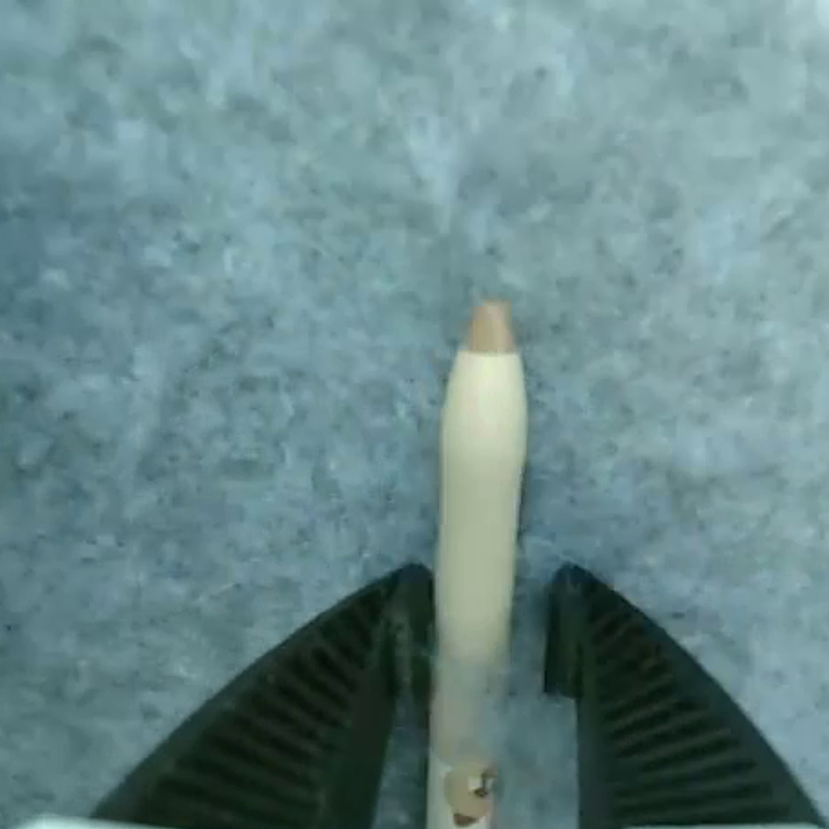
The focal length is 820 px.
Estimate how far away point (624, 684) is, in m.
0.10
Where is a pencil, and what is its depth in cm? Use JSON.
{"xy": [485, 458], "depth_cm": 9.9}
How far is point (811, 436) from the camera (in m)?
0.11
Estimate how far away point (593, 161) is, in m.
0.10
